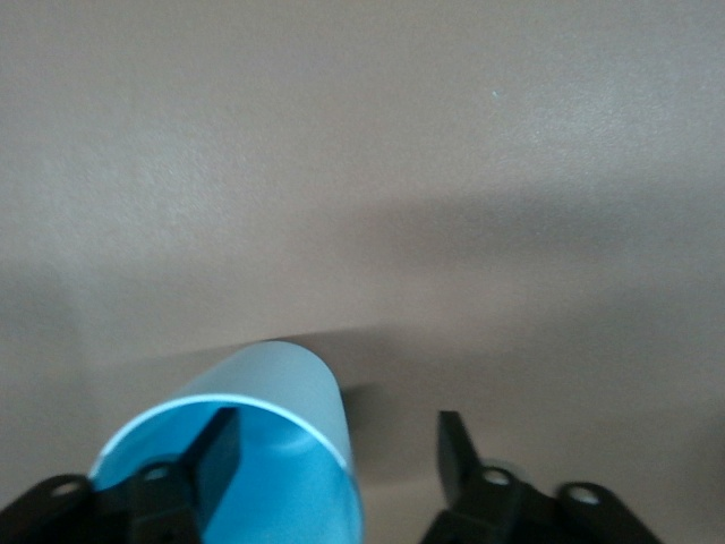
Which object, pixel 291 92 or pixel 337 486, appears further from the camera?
pixel 291 92

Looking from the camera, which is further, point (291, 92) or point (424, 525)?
point (424, 525)

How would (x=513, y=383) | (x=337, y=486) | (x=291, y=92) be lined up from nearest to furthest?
(x=337, y=486), (x=291, y=92), (x=513, y=383)

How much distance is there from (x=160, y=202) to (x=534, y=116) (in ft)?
0.54

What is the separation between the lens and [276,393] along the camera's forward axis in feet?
0.40

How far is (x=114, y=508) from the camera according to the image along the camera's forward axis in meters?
0.10

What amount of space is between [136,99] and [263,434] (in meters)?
0.16

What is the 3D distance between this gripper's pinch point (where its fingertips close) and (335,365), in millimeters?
42

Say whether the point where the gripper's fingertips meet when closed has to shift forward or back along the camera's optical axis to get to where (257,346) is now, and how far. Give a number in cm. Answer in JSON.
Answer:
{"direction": "forward", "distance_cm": 2.6}

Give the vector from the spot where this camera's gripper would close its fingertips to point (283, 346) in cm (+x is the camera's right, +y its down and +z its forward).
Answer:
(-2.5, -3.3, 2.4)

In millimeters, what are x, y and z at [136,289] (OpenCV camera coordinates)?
(-102, 6, 194)

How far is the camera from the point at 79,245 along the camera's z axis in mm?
190

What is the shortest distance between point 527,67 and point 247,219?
134 millimetres

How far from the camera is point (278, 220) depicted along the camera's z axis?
0.624ft

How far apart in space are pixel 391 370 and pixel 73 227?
153 mm

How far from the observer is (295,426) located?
20.2 cm

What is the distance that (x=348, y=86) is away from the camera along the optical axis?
18.2cm

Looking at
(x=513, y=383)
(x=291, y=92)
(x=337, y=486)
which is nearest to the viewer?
(x=337, y=486)

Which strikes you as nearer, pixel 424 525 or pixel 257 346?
pixel 257 346

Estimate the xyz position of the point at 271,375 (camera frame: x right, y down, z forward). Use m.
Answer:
(-0.030, 0.031, 0.138)

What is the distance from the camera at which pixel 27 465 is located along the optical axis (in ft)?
0.68

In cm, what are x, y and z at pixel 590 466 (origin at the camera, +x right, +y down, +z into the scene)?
(10.9, 9.2, 21.1)

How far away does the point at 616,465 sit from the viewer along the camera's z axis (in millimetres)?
211

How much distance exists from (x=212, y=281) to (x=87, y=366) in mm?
71

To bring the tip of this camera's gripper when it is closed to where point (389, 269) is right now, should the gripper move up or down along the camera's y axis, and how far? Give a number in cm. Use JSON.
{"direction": "up", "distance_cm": 6.6}

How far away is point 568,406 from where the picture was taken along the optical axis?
206 mm

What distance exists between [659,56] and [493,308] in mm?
126
